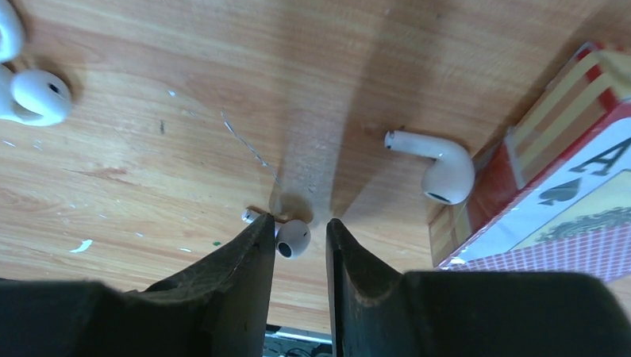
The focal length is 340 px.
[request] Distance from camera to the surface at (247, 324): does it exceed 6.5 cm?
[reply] Yes.
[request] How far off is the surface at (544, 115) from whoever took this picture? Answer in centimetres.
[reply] Approx. 8.8 cm.
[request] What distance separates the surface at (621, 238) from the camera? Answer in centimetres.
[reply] Approx. 10.5 cm.
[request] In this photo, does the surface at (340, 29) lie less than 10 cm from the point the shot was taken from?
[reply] Yes.
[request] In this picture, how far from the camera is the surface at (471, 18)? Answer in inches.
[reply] Approx. 3.0 in.
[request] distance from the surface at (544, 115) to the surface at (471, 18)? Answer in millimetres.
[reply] Approx. 33 mm.
